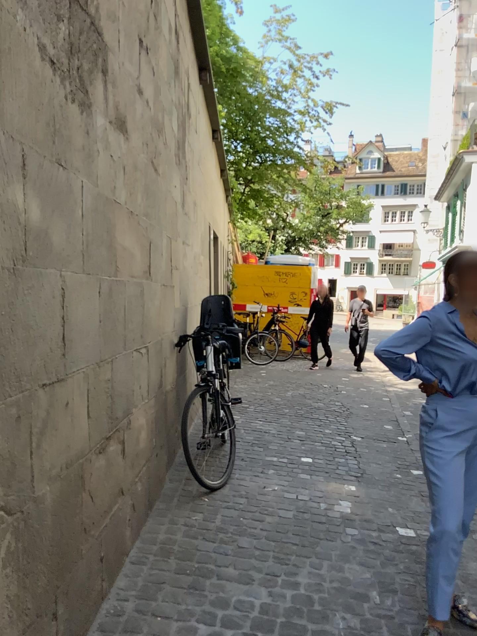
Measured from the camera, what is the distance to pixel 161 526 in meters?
2.88

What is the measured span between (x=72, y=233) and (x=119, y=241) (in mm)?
611

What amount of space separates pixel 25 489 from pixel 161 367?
6.99ft

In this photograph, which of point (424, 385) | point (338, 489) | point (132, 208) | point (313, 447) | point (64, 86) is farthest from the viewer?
point (313, 447)

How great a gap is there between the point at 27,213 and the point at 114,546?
1.60 metres

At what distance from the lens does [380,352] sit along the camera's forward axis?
210 centimetres

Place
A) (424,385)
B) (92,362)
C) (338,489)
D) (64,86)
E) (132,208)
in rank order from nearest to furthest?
1. (64,86)
2. (92,362)
3. (424,385)
4. (132,208)
5. (338,489)

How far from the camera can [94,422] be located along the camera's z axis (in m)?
2.10

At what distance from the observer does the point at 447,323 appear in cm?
215

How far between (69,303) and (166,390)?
2198 mm

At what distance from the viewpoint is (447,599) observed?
2.12 m

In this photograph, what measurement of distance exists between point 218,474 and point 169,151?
2.40 m

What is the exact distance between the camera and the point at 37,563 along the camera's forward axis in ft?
5.20

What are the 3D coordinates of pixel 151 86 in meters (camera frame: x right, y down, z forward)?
(-0.53, -1.39, 3.21)

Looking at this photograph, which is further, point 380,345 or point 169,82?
point 169,82

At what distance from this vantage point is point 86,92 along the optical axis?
2.03 meters

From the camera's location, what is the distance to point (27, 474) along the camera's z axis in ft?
4.97

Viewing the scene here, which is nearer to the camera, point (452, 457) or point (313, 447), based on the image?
point (452, 457)

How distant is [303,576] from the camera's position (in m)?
2.50

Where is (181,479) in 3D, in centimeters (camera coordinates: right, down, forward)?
(-40, 113, 364)

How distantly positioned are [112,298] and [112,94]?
914mm

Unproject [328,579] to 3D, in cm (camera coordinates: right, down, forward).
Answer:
(42, 124, 250)

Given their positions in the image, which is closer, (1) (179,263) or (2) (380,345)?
(2) (380,345)
